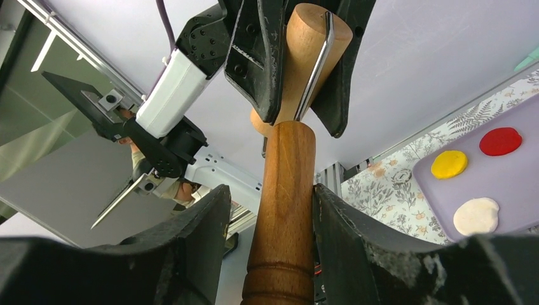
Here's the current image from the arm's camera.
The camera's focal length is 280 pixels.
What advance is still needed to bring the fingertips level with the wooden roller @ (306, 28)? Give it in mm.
Looks like 77 millimeters.
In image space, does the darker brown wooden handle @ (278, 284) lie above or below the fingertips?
The darker brown wooden handle @ (278, 284) appears below the fingertips in the photo.
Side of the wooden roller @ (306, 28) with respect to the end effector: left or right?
From what I can see, right.
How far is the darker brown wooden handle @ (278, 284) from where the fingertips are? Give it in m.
Roughly 0.056 meters.
